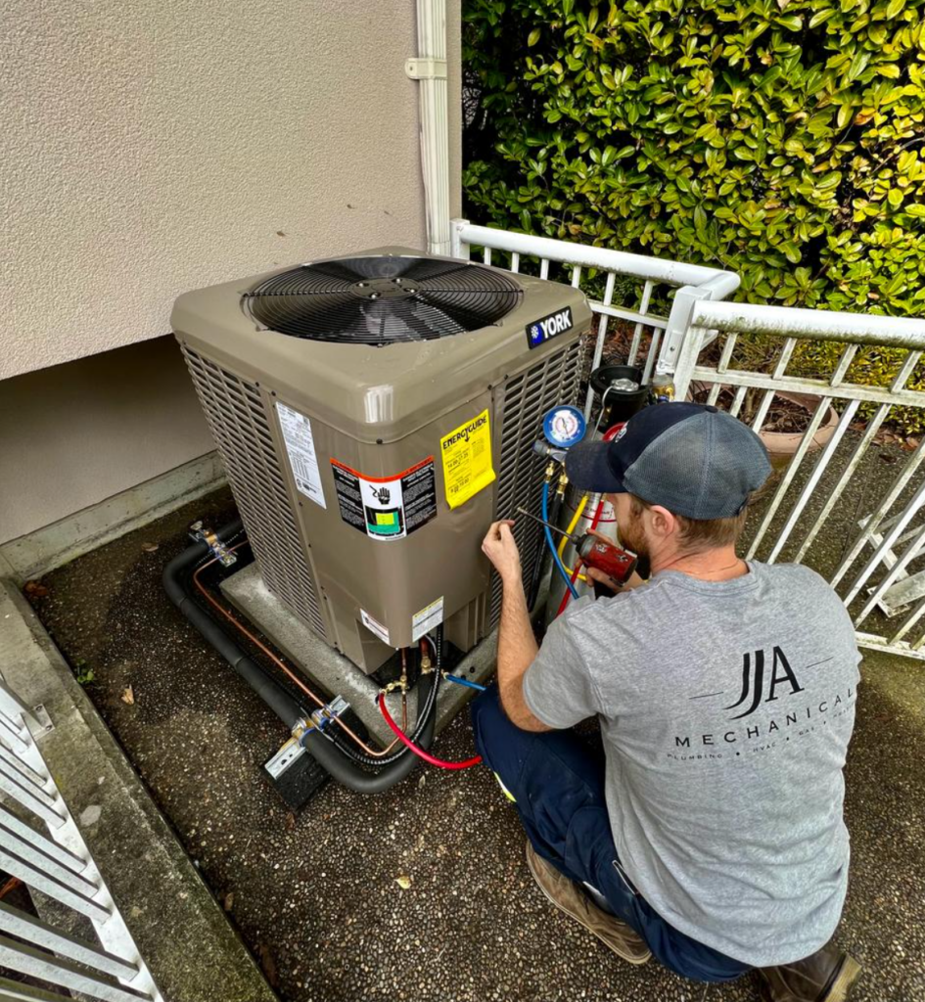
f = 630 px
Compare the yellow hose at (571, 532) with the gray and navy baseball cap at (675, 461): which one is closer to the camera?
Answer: the gray and navy baseball cap
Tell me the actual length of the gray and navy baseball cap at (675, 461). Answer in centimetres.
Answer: 26.0cm
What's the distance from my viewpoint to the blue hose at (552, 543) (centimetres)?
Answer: 109.6cm
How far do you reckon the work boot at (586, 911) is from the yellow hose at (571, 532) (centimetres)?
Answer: 61.2cm
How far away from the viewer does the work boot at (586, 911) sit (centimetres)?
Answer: 99.4cm
